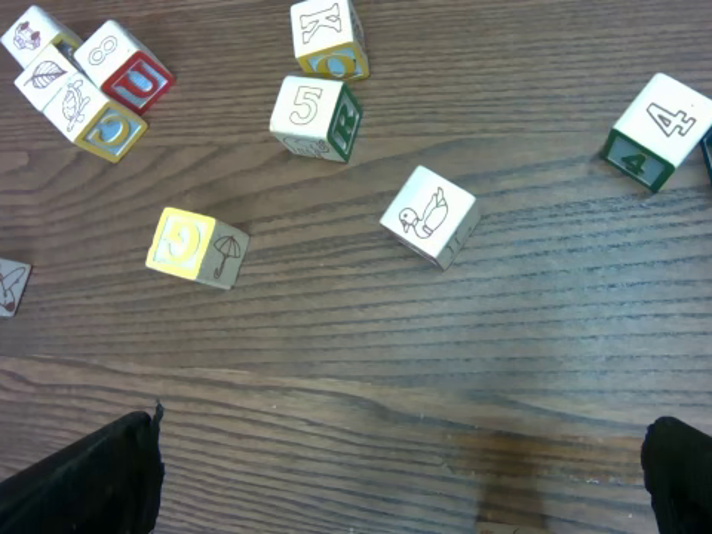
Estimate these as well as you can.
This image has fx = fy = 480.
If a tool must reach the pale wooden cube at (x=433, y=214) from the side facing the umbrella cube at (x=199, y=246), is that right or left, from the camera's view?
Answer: Left
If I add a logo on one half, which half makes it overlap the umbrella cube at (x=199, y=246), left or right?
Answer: Left
